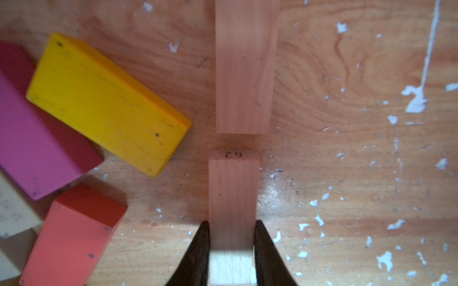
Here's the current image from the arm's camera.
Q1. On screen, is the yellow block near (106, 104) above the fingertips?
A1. Yes.

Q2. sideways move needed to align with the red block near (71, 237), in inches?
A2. Close to 3.2 inches left.

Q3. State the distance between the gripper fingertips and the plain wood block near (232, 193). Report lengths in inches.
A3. Estimated at 1.1 inches.

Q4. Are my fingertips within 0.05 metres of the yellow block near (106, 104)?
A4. No.

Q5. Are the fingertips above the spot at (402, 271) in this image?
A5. Yes.

